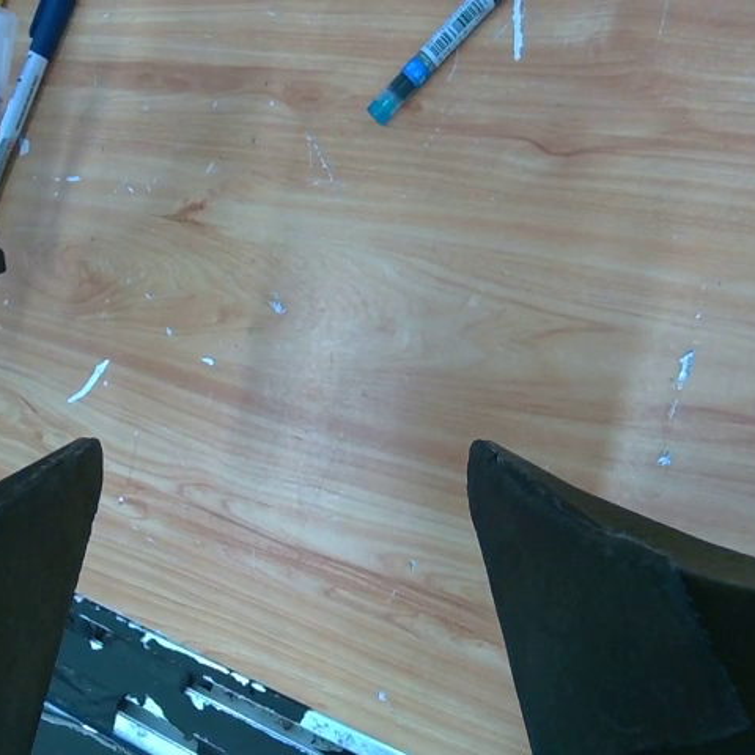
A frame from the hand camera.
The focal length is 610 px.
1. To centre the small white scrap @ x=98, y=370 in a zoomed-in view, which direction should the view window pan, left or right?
left
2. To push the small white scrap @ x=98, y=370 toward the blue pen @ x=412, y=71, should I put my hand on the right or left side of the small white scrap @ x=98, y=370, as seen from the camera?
left
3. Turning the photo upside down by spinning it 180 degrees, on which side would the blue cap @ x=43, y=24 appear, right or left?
right
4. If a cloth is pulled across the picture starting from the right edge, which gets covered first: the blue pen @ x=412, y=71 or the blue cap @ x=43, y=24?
the blue pen
